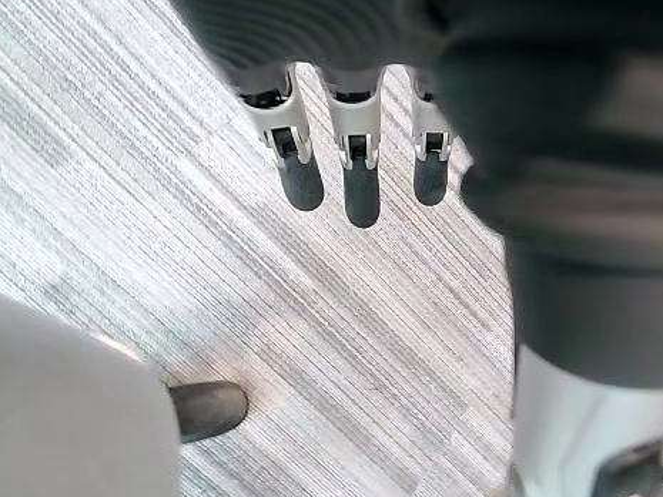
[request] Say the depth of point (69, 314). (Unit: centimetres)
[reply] 52.5 centimetres
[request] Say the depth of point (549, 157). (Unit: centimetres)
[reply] 4.8 centimetres
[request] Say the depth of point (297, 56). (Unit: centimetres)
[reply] 9.2 centimetres
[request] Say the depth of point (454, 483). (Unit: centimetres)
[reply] 59.3 centimetres
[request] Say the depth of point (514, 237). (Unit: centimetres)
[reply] 5.3 centimetres
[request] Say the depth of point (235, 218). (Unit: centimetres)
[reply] 58.6 centimetres
